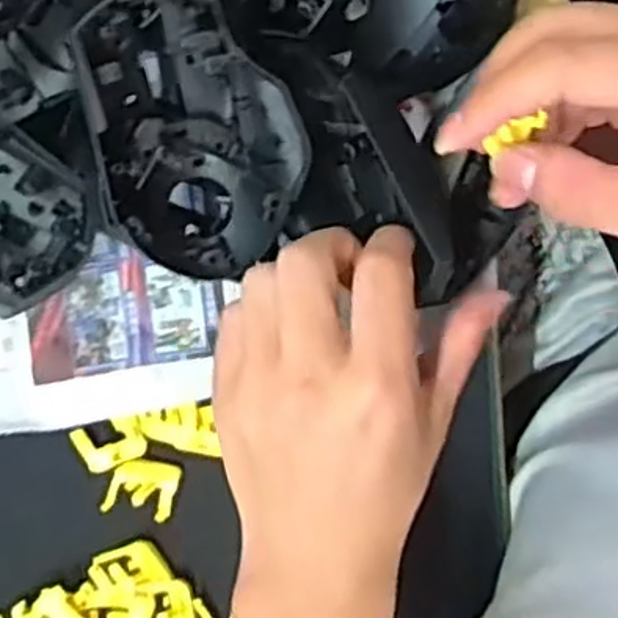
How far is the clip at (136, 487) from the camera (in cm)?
42.6
